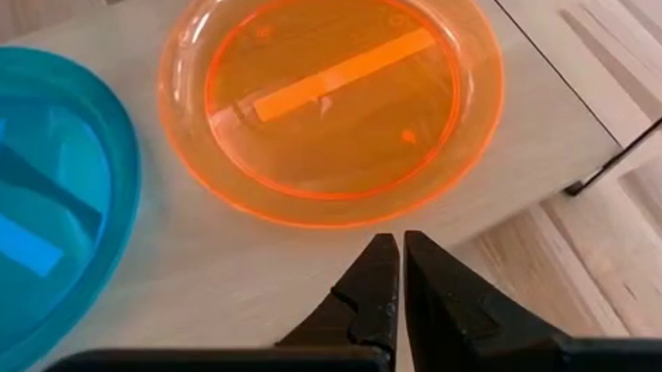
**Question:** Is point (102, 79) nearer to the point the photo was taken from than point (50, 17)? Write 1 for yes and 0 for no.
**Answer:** 1

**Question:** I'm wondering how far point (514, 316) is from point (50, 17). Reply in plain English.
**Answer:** My estimate is 344mm.

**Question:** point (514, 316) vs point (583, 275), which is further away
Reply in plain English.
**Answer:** Farther: point (583, 275)

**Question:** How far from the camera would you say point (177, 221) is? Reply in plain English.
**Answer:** The depth is 196mm.

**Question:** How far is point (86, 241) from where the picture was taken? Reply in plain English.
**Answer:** About 193mm from the camera.

